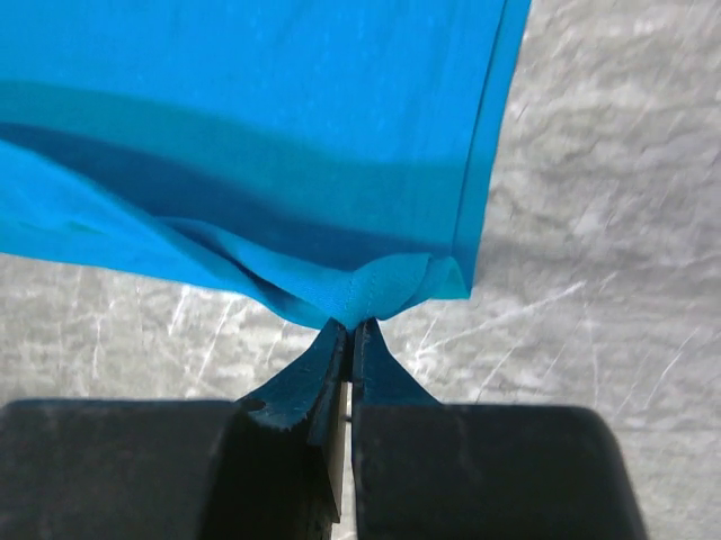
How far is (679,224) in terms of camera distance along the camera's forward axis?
0.643ft

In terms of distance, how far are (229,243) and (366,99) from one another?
0.100 meters

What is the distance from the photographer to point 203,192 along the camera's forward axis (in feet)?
0.787

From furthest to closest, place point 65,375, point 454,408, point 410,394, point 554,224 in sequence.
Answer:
point 65,375
point 554,224
point 410,394
point 454,408

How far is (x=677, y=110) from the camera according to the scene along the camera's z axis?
7.25 inches

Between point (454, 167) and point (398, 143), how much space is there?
1.15 inches

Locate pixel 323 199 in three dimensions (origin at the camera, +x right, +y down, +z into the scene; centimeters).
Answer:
(-2.3, -3.5, 22.9)

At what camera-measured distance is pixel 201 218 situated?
0.797ft

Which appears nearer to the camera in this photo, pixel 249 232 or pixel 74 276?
pixel 249 232

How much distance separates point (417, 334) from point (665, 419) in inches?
5.20

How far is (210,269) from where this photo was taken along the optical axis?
23.8 centimetres

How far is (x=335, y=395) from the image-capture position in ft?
0.274

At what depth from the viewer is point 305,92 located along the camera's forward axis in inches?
8.51

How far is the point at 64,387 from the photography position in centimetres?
31.6

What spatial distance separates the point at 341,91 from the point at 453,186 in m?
0.070

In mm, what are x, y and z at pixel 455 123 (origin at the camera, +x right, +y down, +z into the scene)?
(40, -67, 205)

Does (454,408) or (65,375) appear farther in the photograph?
(65,375)

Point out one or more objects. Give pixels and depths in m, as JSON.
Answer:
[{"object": "bench", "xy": [597, 225], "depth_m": 0.204}, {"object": "teal shirt", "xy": [248, 113], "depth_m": 0.225}]
